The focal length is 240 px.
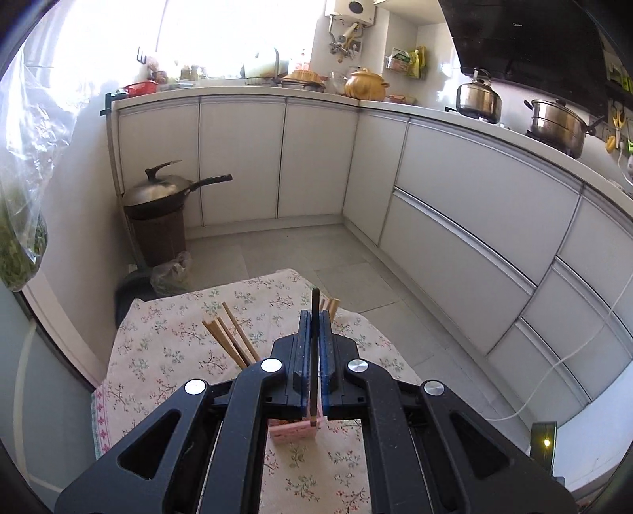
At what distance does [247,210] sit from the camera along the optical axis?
48.23 inches

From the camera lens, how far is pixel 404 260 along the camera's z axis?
1027 mm

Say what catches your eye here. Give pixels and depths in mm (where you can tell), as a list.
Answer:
- wok [158,194]: 715 mm
- dark chopstick [314,367]
- pink holder [294,428]: 254 mm

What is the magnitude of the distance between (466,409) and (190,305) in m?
0.550

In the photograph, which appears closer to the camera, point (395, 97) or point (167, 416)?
point (167, 416)

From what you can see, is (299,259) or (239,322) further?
(299,259)

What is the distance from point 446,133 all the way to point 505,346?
750mm

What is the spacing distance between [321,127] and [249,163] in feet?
1.325

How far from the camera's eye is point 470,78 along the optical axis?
0.894 metres

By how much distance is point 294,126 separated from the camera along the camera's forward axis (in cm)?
105.3

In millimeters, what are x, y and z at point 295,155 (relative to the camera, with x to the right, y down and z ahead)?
(-106, -513, 1146)

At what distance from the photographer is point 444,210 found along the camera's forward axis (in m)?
0.783

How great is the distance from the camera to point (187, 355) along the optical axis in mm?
391

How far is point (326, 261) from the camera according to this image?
3.886 feet

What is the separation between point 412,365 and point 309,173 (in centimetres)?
102.3

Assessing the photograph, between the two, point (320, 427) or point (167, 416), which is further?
point (320, 427)

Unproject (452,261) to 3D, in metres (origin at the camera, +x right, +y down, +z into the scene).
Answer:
(0.487, 0.010, 0.778)

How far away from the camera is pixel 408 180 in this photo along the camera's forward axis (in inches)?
36.26
